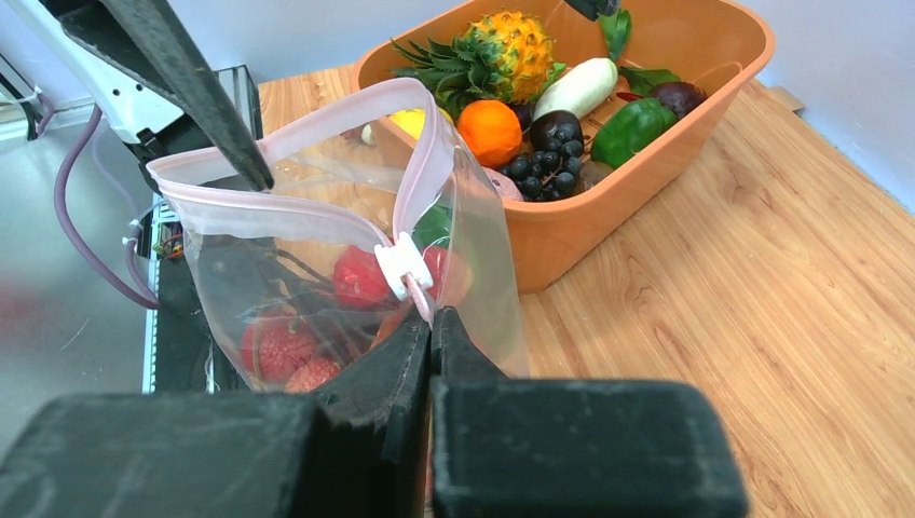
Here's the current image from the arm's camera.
Input: Which should be considered farther from the gripper's fingertips, the pineapple at (493,65) or the bag at (372,234)?
1. the pineapple
2. the bag
Output: 1. the pineapple
Input: Should the robot move its gripper left or right to get away from the green pepper at (643,119)?
1. right
2. left
Output: 2. left
Input: quick depth q: does the green pepper at (643,119) need to go farther from the cam or closer to the cam to get to the bag at (372,234)?
1. farther
2. closer
Output: 2. closer
Input: can you tell me if the green pepper at (643,119) is down or up from the bag at (372,234) in the picture?
1. down
2. up
Output: 2. up
